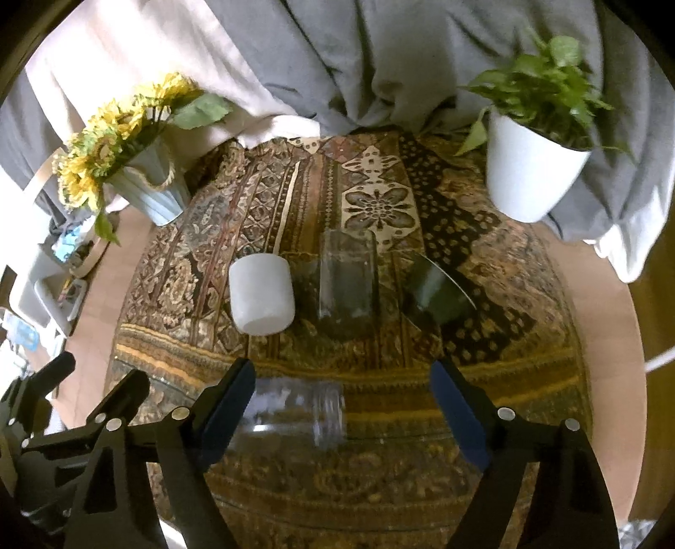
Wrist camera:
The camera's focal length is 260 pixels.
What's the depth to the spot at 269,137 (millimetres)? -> ~443 mm
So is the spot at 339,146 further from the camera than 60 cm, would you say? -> No
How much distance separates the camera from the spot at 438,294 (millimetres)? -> ~236 mm
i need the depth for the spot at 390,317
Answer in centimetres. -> ~26.5 cm
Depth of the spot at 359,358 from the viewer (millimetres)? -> ~244 mm
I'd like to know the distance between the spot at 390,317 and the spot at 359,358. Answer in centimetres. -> ~5.5 cm
